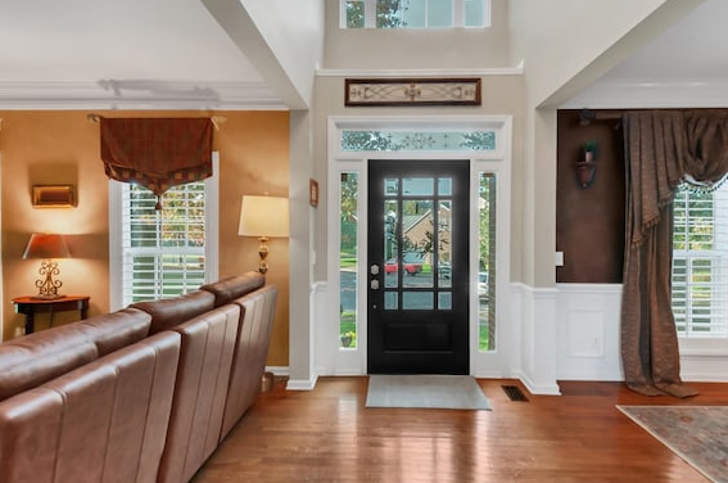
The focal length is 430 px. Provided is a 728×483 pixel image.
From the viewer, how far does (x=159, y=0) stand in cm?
266

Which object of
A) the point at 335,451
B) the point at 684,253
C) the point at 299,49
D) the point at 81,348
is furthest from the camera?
the point at 684,253

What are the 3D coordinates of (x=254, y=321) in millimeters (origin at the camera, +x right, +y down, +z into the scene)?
(-739, 541, 2883)

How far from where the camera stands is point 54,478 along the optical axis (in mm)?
1236

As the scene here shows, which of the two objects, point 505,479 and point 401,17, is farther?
point 401,17

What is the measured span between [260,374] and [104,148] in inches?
102

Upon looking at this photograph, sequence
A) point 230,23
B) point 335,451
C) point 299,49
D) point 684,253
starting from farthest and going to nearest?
point 684,253
point 299,49
point 335,451
point 230,23

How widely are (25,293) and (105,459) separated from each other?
3546 mm

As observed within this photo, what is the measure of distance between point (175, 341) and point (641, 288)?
384 centimetres

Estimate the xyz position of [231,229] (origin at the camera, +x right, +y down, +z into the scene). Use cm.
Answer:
(-127, -12, 409)

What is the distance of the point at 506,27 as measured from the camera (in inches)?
169

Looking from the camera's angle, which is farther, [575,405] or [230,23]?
[575,405]

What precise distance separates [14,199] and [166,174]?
1529 millimetres

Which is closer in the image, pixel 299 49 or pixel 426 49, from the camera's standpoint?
pixel 299 49

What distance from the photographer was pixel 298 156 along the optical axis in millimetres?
3632

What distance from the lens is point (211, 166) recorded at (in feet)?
13.1

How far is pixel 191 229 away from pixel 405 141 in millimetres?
2210

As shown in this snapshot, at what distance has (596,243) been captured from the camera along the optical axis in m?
3.92

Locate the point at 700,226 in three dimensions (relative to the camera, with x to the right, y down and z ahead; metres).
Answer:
(3.06, -0.14, 3.91)

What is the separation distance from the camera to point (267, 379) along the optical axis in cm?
366

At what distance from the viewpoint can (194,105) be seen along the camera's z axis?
13.4 ft

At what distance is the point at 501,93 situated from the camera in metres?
3.86

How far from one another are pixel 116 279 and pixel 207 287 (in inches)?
79.2
